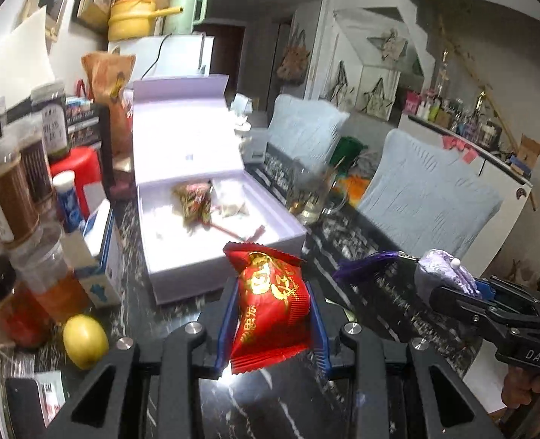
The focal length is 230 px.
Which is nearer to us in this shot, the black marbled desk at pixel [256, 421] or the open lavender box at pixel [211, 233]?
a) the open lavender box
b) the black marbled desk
b) the black marbled desk
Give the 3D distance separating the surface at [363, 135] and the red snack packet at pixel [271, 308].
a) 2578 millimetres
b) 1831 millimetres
a) 2578 millimetres
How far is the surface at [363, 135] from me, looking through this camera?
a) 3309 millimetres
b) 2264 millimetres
b) 2264 millimetres
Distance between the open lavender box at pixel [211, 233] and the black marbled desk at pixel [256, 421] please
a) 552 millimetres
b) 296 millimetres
b) 296 millimetres
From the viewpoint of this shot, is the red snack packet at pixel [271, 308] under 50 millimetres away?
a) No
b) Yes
a) No
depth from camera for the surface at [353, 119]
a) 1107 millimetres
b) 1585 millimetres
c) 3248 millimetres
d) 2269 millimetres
d) 2269 millimetres
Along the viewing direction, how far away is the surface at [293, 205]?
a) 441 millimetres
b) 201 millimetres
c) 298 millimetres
a) 441 millimetres
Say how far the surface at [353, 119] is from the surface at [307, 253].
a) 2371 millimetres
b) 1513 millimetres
a) 2371 millimetres
